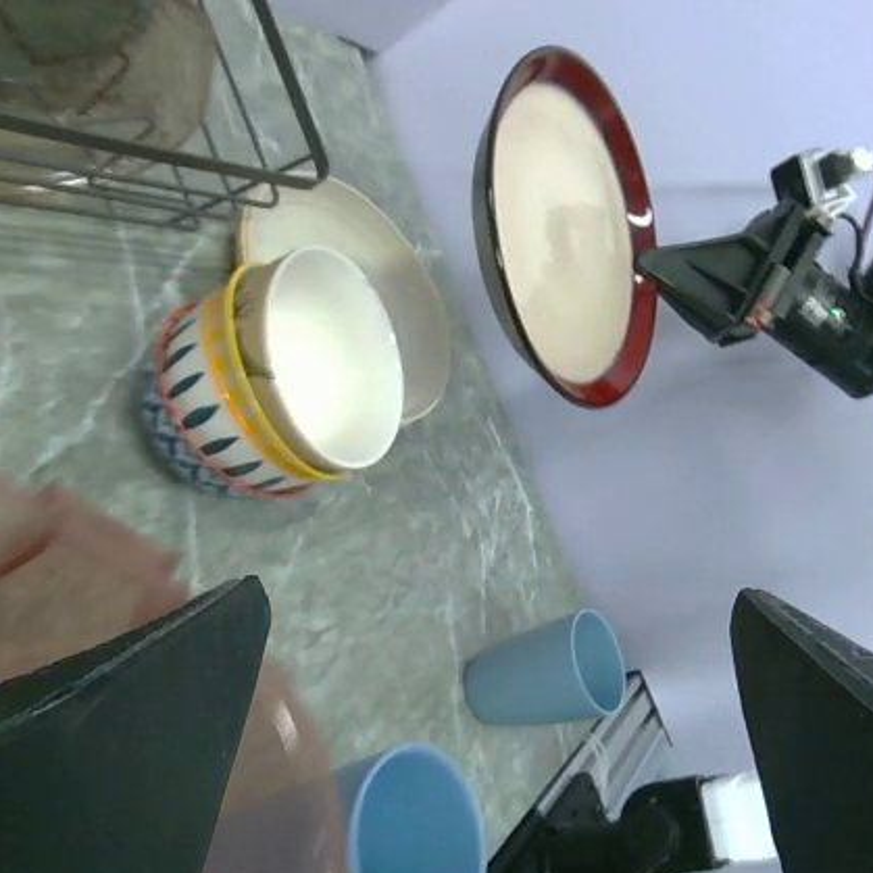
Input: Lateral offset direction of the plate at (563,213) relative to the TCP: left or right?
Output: Right
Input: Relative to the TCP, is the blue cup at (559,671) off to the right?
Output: Yes
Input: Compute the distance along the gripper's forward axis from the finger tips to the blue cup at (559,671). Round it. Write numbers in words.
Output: Nineteen centimetres
